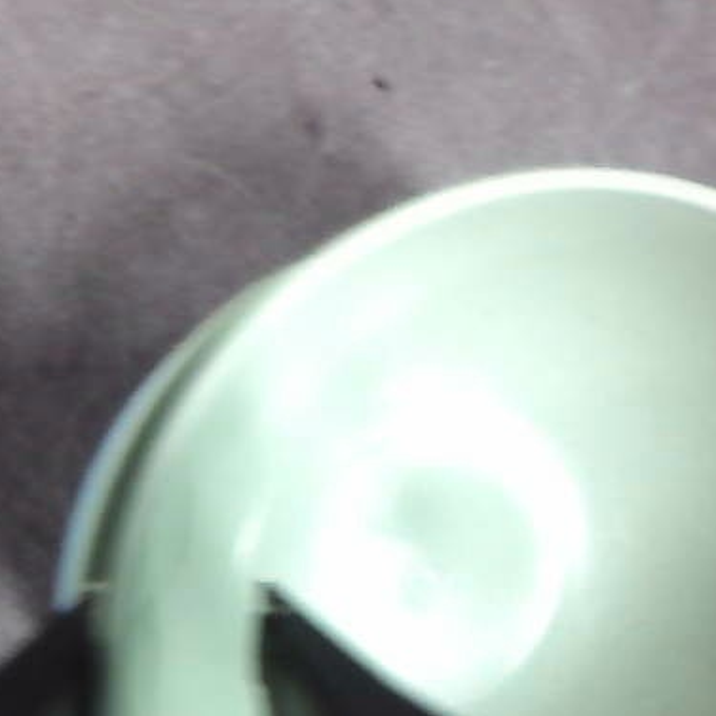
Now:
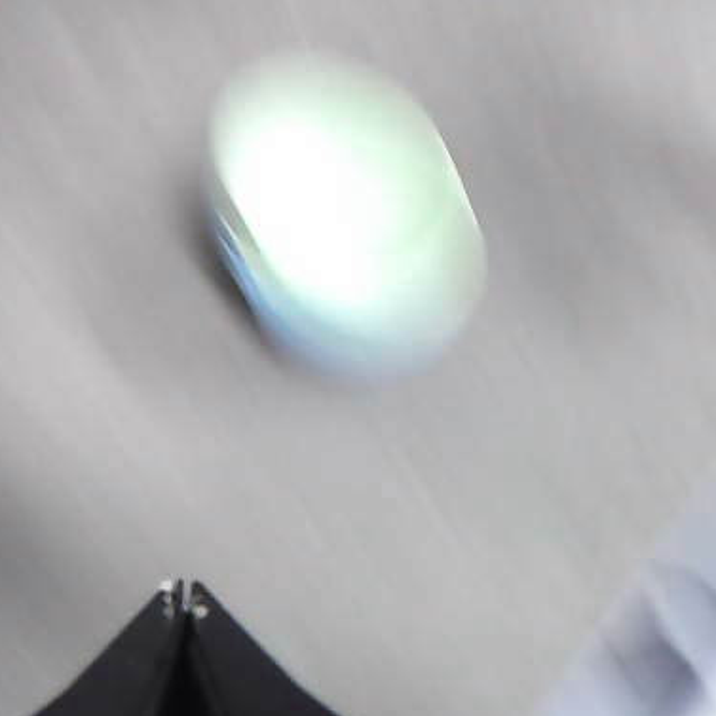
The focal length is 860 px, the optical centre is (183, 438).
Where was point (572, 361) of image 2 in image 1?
out of view
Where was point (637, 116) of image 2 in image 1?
out of view
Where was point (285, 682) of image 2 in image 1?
on the gripper
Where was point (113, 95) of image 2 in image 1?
out of view
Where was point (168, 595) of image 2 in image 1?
on the gripper
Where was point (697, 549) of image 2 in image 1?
out of view
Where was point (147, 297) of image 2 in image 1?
out of view
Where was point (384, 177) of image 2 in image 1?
out of view
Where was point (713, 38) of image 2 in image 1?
out of view
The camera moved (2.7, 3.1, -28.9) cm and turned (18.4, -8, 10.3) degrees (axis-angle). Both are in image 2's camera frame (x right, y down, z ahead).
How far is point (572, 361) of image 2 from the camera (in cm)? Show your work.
Match in image 1: out of view, so can't triangulate
Depth ≈ 54.4 cm
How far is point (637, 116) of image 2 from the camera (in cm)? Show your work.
Match in image 1: out of view, so can't triangulate
Depth ≈ 63.8 cm
